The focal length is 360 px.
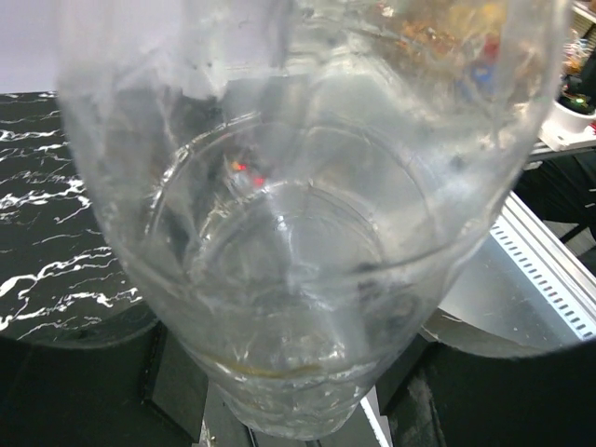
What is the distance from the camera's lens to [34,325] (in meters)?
0.391

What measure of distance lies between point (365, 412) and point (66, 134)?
597 millimetres

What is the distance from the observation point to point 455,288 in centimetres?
53.0

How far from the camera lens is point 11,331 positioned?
0.383 metres

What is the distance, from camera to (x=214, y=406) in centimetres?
38.0

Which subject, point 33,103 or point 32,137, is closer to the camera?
point 32,137

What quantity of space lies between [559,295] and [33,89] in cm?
94.3

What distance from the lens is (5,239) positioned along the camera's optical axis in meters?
0.447

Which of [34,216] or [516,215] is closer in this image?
[34,216]

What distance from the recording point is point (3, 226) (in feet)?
1.502

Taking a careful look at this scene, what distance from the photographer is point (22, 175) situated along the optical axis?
51.3 centimetres

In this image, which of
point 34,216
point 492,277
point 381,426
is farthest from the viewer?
point 492,277

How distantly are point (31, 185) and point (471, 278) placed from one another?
65.2cm

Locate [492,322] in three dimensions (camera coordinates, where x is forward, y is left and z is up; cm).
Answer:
(50.4, -27.0, -13.4)

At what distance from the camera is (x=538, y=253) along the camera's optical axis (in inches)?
23.52

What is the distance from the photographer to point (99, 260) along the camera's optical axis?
1.485 feet

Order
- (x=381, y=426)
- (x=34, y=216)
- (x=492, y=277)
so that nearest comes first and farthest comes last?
(x=381, y=426) → (x=34, y=216) → (x=492, y=277)

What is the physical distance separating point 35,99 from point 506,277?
0.832 metres

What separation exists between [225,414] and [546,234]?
599 mm

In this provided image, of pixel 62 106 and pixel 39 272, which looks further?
pixel 62 106

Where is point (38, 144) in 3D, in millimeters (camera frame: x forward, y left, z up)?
(554, 402, 127)

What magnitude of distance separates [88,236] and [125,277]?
0.084m

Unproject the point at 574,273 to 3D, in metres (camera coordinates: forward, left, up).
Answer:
(0.581, -0.445, -0.075)
